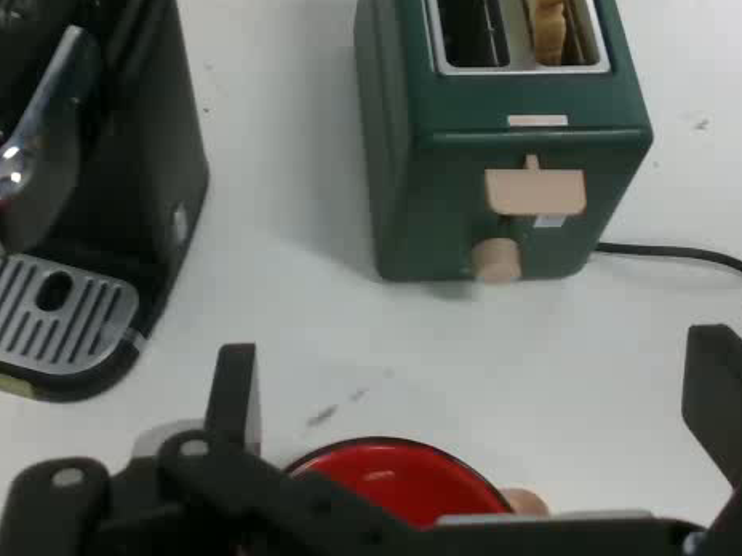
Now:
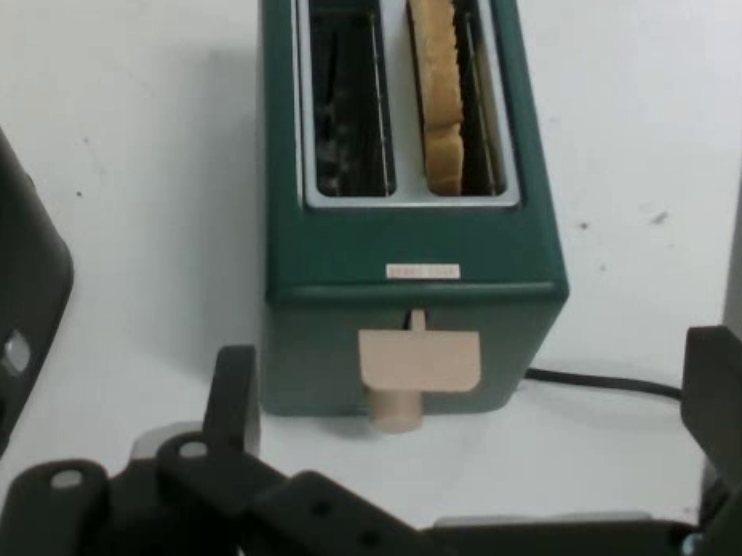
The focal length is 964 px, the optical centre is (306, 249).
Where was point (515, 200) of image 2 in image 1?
[607, 68]
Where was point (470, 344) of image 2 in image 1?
[576, 179]
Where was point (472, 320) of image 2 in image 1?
[576, 161]
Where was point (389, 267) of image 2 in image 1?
[510, 117]
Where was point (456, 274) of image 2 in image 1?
[564, 122]
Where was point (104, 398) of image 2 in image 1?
[243, 269]
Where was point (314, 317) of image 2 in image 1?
[448, 161]
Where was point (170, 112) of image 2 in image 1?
[276, 43]
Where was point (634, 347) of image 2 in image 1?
[686, 226]
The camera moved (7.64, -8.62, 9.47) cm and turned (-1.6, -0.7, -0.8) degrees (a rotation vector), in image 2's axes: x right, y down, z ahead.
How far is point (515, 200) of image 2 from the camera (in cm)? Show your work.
In image 1: (607, 68)
Lens distortion: small
With the camera's turn undone = (607, 68) rotated by (1.6, 0.7, 0.8) degrees = (624, 44)
Disparity in y = 44 - 200 = -156 px
Pixels from centre = 44 - 249 = -205 px
Depth = (focal length * move down - pixels from centre * move ahead) / disparity = (964 * (-8.62) - (-205) * 9.47) / (-156) = (-8309.68 - (-1941.35)) / (-156) = -6368.33 / (-156) = 40.8 cm
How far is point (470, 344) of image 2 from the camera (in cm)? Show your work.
In image 1: (576, 179)
Lens distortion: small
With the camera's turn undone = (576, 179) rotated by (1.6, 0.7, 0.8) degrees = (591, 155)
Disparity in y = 155 - 344 = -189 px
Pixels from centre = 155 - 249 = -94 px
Depth = (focal length * move down - pixels from centre * move ahead) / disparity = (964 * (-8.62) - (-94) * 9.47) / (-189) = (-8309.68 - (-890.18)) / (-189) = -7419.5 / (-189) = 39.3 cm
